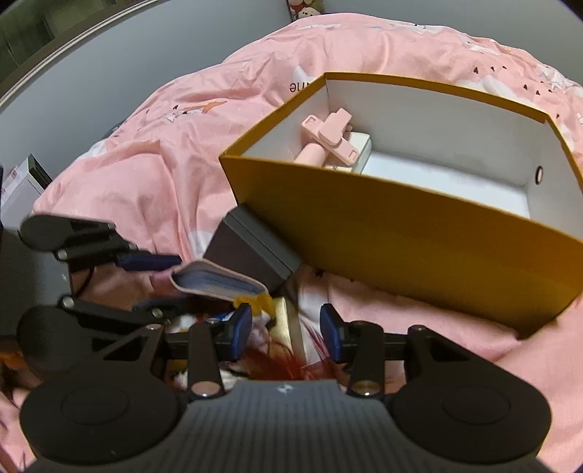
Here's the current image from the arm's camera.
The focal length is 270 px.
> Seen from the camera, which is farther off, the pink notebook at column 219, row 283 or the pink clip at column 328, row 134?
the pink clip
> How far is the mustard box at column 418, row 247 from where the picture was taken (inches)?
about 6.6in
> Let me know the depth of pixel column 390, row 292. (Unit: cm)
about 22.2cm
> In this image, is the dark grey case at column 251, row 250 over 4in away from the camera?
yes
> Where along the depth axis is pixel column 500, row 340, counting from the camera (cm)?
about 15.1cm
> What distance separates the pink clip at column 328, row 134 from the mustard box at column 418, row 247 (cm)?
about 17.5cm
